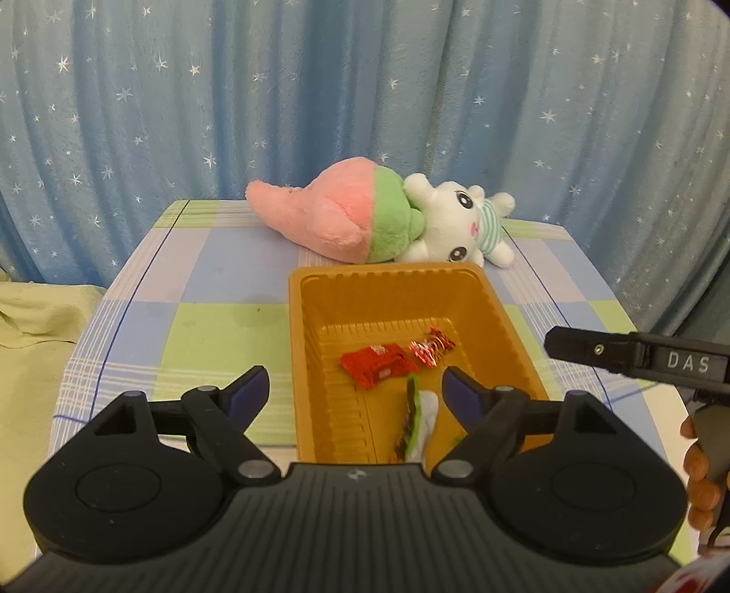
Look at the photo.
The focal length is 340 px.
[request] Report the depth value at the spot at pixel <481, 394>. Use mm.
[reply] 101
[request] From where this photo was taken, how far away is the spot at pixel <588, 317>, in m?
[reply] 0.427
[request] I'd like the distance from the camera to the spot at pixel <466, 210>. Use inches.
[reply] 16.6
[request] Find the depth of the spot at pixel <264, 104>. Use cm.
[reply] 51.5
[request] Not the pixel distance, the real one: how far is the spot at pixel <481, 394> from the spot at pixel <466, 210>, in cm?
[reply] 36.4
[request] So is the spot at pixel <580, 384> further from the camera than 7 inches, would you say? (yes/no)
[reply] yes
